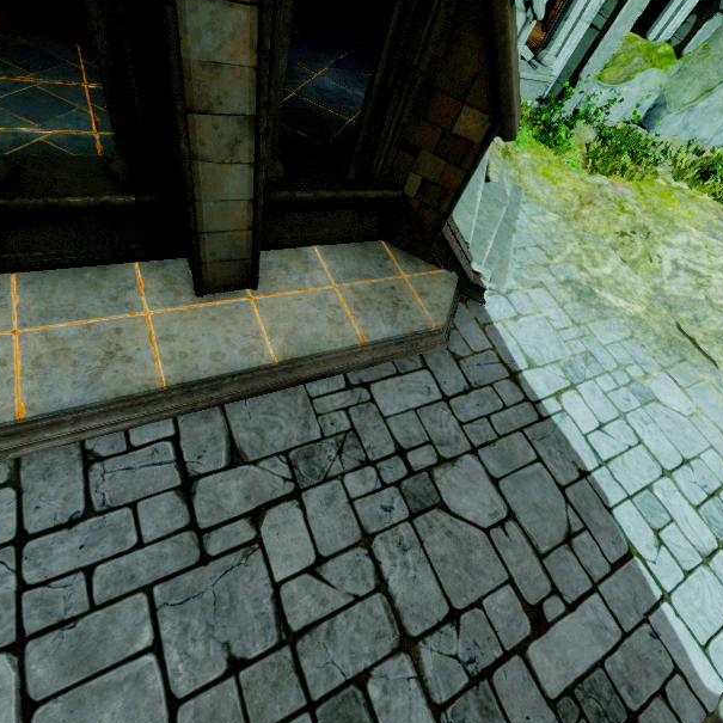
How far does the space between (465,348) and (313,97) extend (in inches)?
201

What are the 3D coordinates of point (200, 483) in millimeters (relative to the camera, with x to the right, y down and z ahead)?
(-1522, 1145, 3591)

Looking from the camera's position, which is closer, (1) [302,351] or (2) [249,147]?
(2) [249,147]

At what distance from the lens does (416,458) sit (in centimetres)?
438

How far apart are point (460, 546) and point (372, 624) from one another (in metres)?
1.17

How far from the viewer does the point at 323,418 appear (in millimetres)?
4309

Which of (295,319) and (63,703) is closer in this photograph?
(63,703)

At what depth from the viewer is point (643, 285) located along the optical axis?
26.1 feet

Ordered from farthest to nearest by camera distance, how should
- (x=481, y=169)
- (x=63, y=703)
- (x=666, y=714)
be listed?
(x=481, y=169) > (x=666, y=714) > (x=63, y=703)

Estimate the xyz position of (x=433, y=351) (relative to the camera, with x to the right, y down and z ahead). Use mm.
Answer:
(987, -135, 5318)

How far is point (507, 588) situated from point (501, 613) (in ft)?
0.79

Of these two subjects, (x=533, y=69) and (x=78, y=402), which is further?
(x=533, y=69)

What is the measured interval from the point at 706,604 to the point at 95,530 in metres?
6.41

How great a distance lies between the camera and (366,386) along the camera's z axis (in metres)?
4.71

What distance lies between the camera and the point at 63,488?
10.7ft

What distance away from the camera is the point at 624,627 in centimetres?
404

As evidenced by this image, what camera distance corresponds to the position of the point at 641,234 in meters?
8.58

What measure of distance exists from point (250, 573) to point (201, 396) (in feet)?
5.74

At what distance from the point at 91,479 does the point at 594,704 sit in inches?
196

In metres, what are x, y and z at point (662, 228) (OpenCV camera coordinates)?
(6.77, -2.99, 8.69)

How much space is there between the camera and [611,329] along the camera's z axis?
22.3 ft

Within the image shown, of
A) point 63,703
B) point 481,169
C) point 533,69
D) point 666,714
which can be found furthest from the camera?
point 533,69

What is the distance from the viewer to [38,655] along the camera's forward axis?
2710 mm
